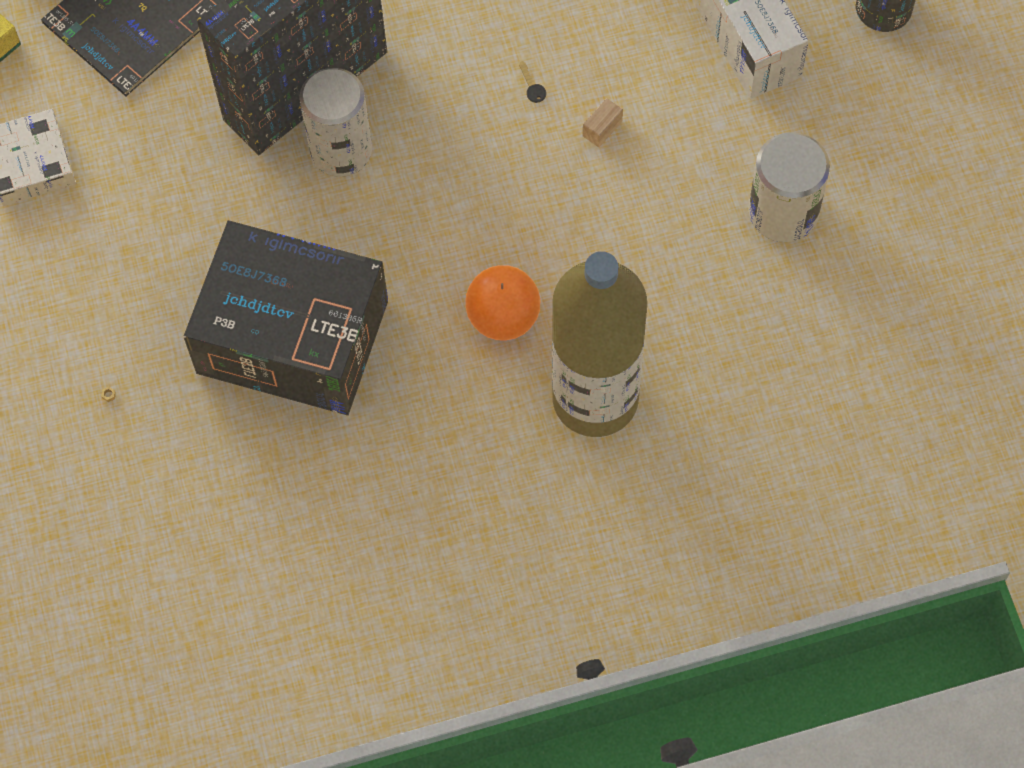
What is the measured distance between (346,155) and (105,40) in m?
0.316

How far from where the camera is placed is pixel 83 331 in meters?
2.485

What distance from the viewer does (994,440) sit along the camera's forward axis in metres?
2.425

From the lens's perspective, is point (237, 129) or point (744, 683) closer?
point (744, 683)

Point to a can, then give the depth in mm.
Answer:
[336, 121], 2438 mm

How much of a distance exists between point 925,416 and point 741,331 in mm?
205

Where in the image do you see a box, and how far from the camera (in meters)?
[283, 56], 2.439 meters

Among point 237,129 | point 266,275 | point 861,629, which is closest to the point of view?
point 861,629

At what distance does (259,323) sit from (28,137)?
14.40 inches

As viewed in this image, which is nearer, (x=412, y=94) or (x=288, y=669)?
(x=288, y=669)

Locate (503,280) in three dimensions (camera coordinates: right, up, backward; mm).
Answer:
(-9, 104, -2423)

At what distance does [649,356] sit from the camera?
2465mm

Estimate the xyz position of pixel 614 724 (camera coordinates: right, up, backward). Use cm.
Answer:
(9.8, -32.5, -230.6)

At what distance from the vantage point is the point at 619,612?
2362 millimetres

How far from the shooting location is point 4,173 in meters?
2.525

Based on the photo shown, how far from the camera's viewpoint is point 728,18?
252.9 centimetres

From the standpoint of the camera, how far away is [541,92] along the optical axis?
2.580 meters

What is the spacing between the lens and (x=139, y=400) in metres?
2.455

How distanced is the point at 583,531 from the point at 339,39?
572 mm
